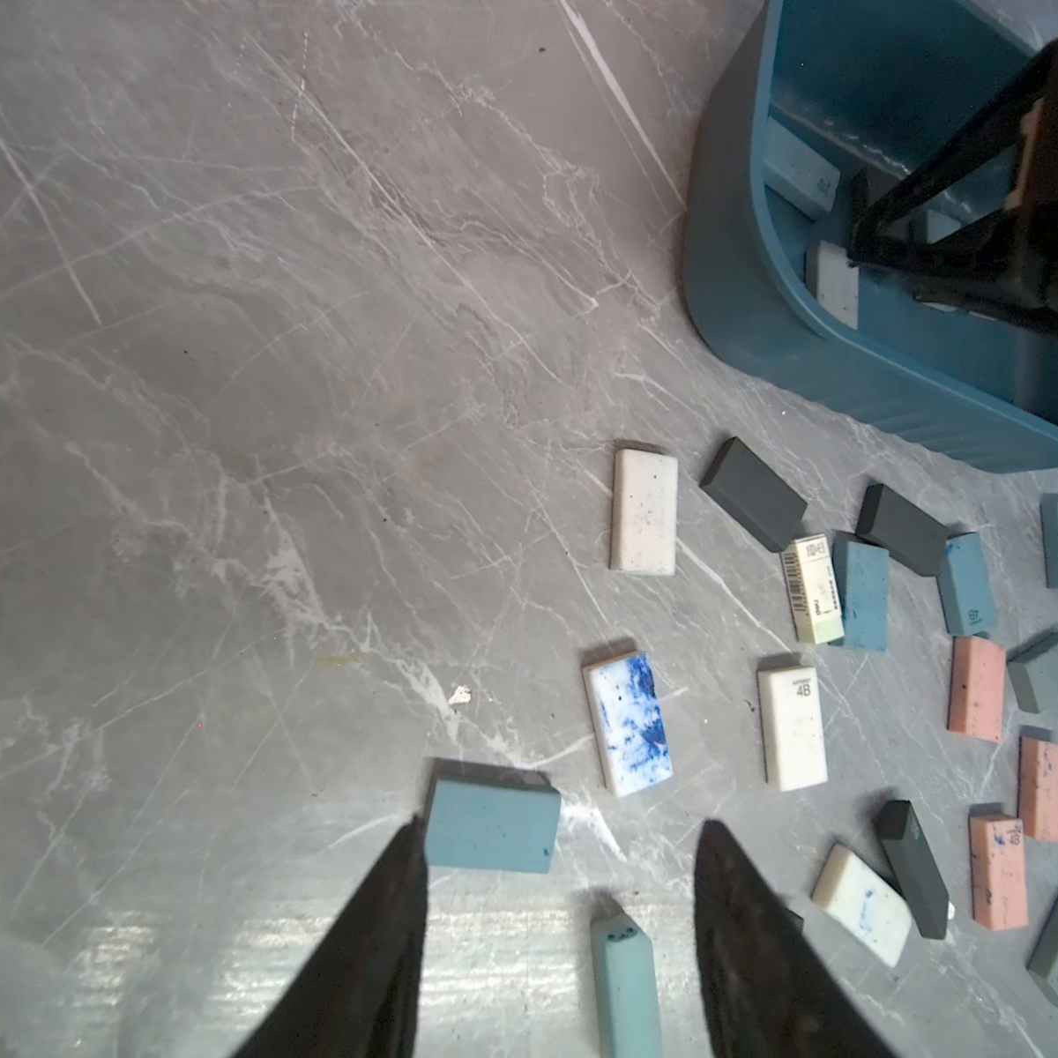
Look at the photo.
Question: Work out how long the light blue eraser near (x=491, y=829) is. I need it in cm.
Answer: I'd say 4.4 cm.

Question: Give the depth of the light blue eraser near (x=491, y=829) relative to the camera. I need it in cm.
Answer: Somewhere near 19.6 cm.

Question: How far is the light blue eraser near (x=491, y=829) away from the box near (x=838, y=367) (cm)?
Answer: My estimate is 19.7 cm.

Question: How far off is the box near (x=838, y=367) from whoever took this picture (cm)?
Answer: The camera is 22.1 cm from the box near (x=838, y=367).

